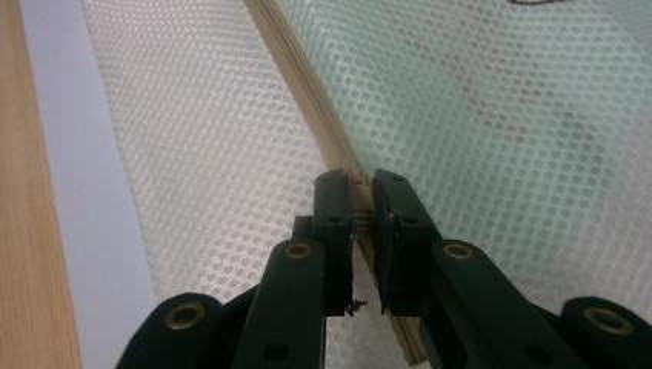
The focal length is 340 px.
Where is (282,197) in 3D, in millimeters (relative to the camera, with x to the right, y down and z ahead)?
(-15, 5, 113)

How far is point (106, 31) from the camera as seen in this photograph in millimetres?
173

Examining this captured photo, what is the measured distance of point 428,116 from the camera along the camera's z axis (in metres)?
0.135

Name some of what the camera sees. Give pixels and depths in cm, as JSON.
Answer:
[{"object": "zipper", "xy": [297, 69], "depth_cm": 13.6}]

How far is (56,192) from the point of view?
6.01 inches

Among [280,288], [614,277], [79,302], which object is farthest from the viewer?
[79,302]

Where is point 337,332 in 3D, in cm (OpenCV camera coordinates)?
(0.3, 4.2, 9.3)

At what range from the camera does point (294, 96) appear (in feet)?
0.424

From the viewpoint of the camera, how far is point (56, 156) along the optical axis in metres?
0.157

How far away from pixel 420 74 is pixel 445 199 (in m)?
0.055

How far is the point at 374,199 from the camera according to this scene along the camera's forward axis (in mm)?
96

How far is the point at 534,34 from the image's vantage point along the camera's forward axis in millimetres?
138

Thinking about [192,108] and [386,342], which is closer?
[386,342]

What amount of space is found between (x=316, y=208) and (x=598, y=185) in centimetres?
10.9

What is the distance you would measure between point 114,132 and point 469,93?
0.162 metres

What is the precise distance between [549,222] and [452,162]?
0.129 feet

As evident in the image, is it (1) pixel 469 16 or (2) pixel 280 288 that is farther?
(1) pixel 469 16

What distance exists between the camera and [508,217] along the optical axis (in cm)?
12.1
